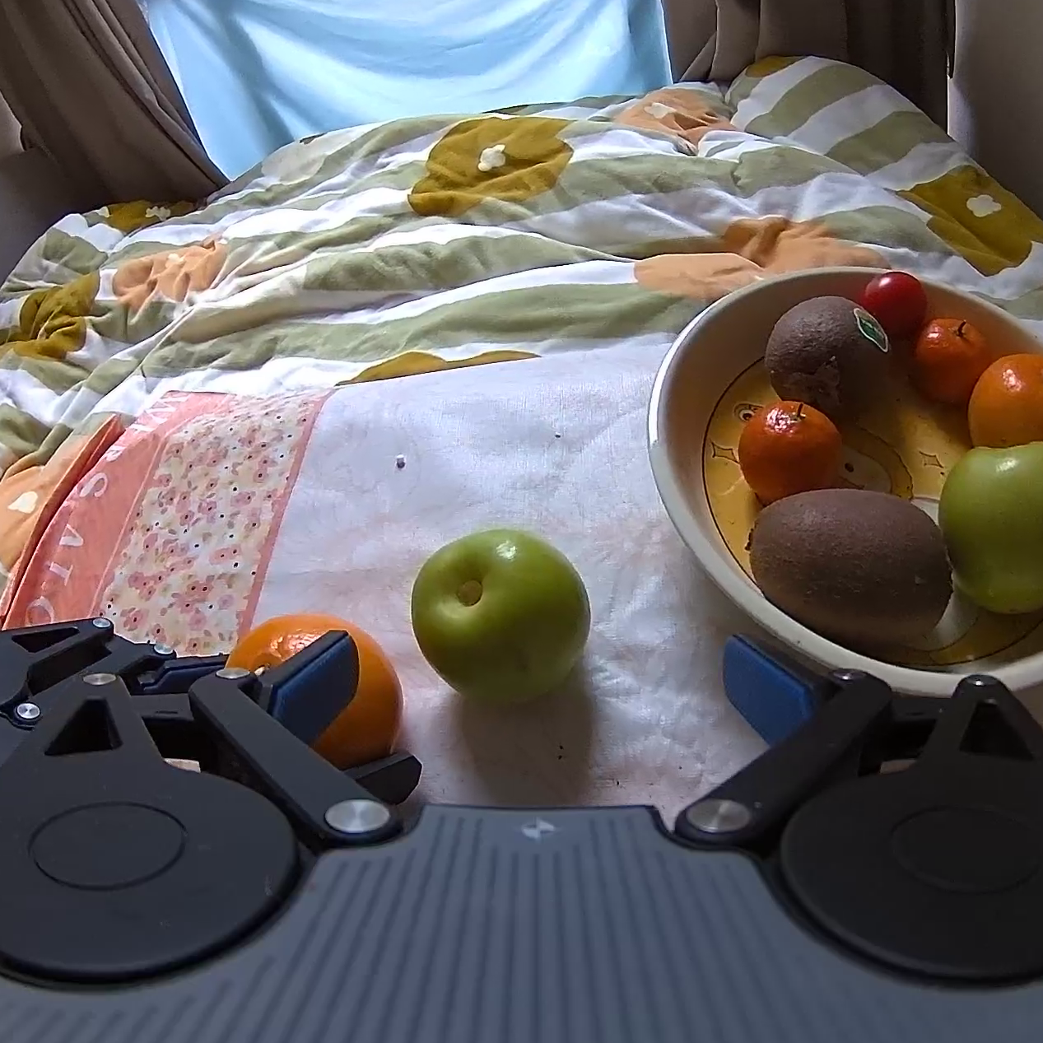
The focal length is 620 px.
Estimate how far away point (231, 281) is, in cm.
82.2
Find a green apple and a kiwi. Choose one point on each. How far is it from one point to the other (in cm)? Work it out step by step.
Green apple: pixel (501, 609), depth ≈ 16.4 cm
Kiwi: pixel (854, 564), depth ≈ 15.3 cm
Difference across the image ≈ 9.8 cm
Depth difference = 16.4 - 15.3 = 1.1 cm
Straight-line distance = sqrt(difference across the image^2 + depth difference^2) = sqrt(9.8^2 + 1.1^2) = 9.9 cm
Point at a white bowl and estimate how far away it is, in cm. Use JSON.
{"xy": [716, 352], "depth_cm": 24.1}
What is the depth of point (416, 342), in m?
0.636
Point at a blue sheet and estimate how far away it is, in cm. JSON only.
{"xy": [272, 67], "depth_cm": 110.8}
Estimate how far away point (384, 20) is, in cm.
104.5
